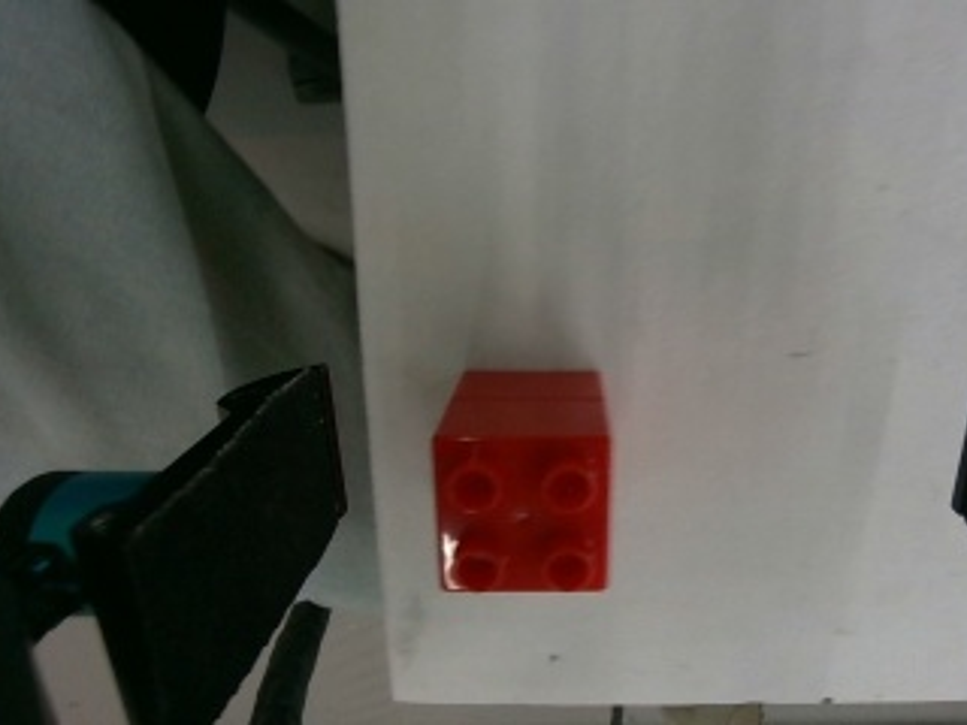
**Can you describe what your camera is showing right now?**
A red toy brick with studs on top sits on a pale, flat surface near its left edge. Grey fabric hangs beyond that edge, and a black gripper finger reaches in from the lower left. A small part of another dark piece shows at the right edge.

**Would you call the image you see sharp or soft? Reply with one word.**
Soft

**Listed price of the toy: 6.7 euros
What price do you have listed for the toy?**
The toy is listed at 6.7 euros.

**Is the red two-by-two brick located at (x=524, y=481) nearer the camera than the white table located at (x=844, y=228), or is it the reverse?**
the red two-by-two brick

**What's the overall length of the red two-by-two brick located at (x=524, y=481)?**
4.5 centimetres

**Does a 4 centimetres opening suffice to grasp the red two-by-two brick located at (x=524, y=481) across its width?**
yes

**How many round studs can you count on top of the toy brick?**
There are four studs on top of it.

